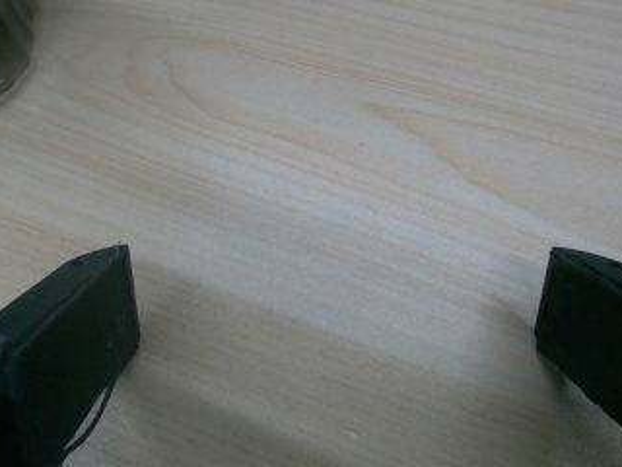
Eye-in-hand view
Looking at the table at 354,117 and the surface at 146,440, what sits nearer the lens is the surface at 146,440.
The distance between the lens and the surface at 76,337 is 0.06 m.
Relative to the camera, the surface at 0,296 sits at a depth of 0.10 m.
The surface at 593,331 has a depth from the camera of 0.07 m.
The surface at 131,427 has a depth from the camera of 0.09 m.
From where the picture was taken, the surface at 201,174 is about 0.12 m away.
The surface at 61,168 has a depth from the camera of 0.12 m.
